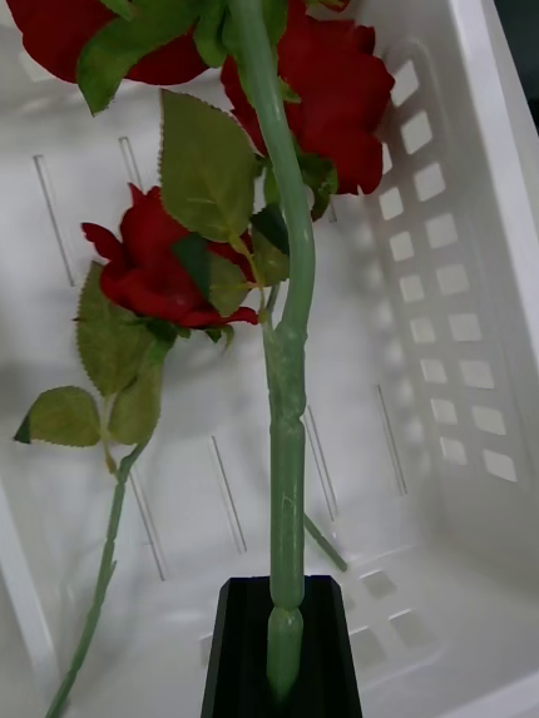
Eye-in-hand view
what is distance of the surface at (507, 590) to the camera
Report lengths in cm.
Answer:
25.5
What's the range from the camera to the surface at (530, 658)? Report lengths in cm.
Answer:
21.9
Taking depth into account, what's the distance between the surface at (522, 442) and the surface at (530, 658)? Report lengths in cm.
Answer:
9.4
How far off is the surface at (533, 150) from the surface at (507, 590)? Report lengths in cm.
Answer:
27.0
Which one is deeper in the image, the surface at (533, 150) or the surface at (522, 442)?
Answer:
surface at (533, 150)
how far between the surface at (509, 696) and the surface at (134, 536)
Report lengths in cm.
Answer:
19.8
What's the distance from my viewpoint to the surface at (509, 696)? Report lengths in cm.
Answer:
21.3
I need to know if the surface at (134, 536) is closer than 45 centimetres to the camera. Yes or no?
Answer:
yes
